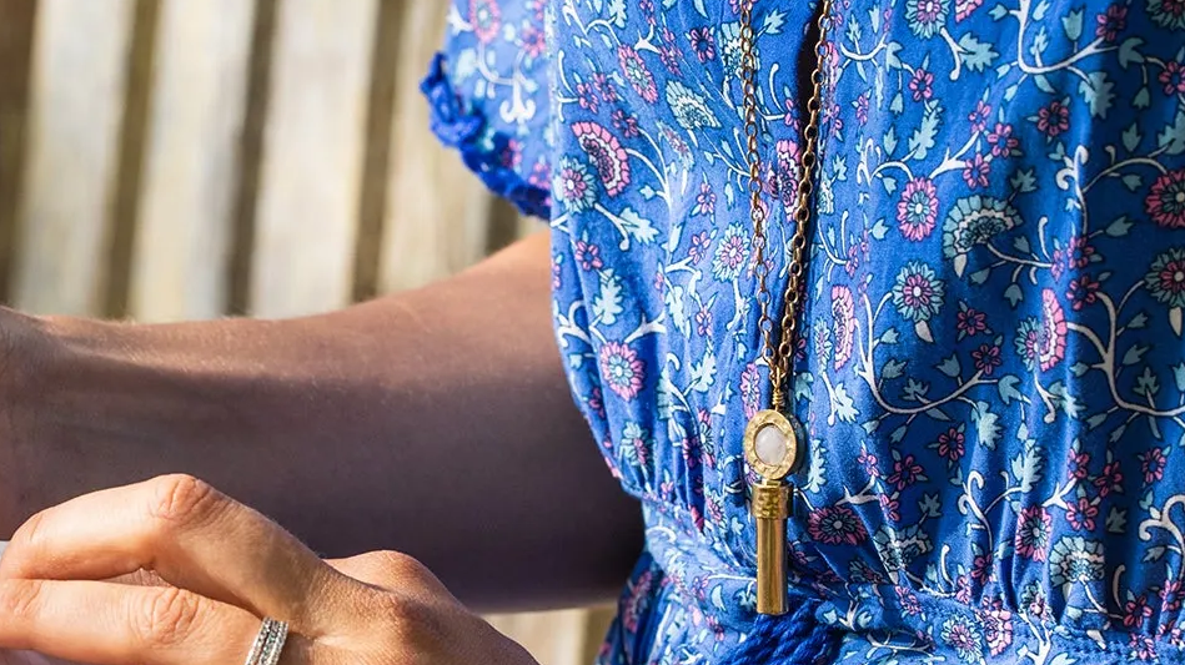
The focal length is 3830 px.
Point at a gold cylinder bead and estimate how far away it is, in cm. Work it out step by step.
Pixel: (771, 544)
Endpoints: (771, 613), (774, 480)
Apparent span = sqrt((774 - 771)^2 + (613 - 480)^2) = 133 px
True span: about 2.8 cm
Distance from the camera = focal length * true span / apparent span = 3830 * 2.8 / 133 = 80.6 cm
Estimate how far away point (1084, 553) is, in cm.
74.5
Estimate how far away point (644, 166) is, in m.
0.830
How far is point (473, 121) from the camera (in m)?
0.950
